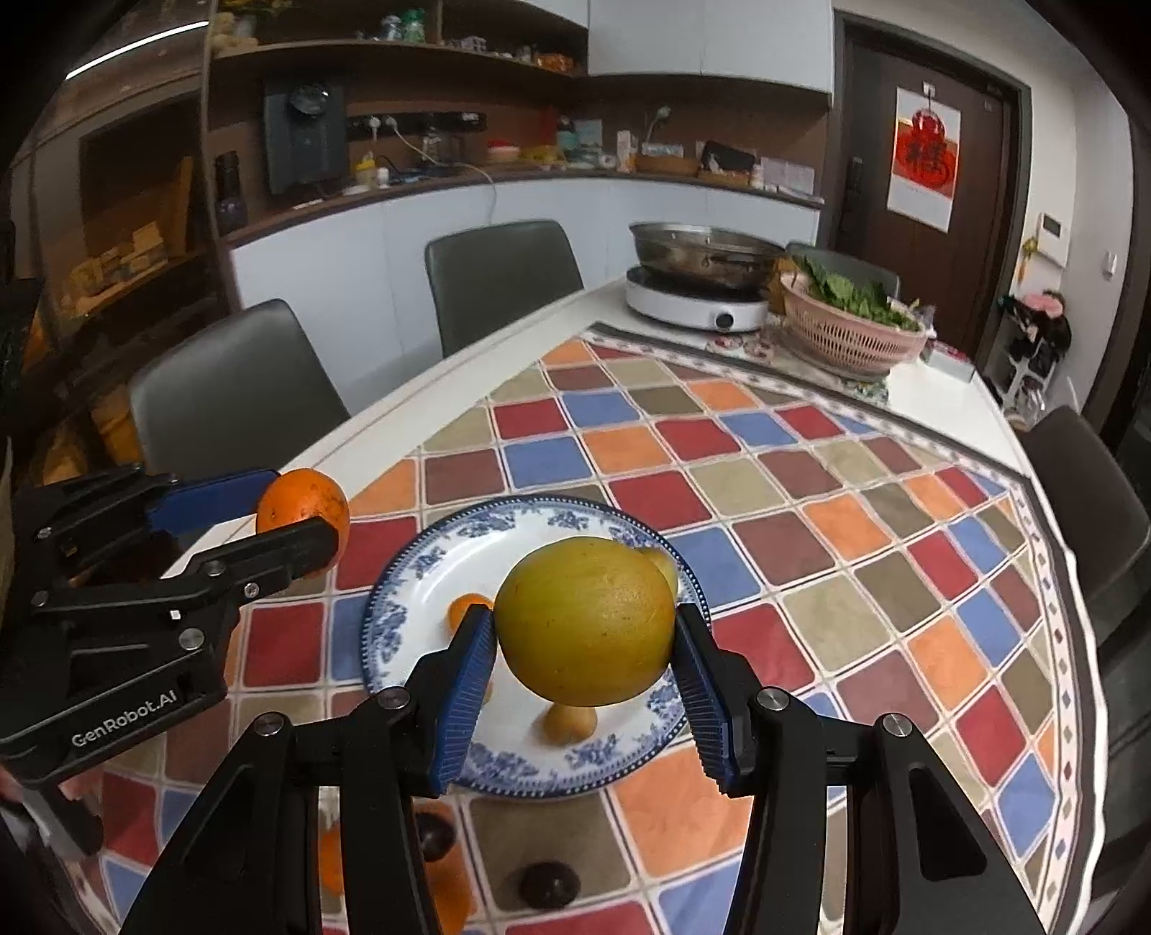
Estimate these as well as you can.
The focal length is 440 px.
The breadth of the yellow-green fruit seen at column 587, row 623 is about 4.4 centimeters.
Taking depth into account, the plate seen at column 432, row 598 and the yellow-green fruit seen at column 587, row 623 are 20.9 centimeters apart.
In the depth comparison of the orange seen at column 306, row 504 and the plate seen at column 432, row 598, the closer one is the orange.
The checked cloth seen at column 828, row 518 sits 34.2 centimeters from the camera.
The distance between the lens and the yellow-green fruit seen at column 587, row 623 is 9.8 centimeters.
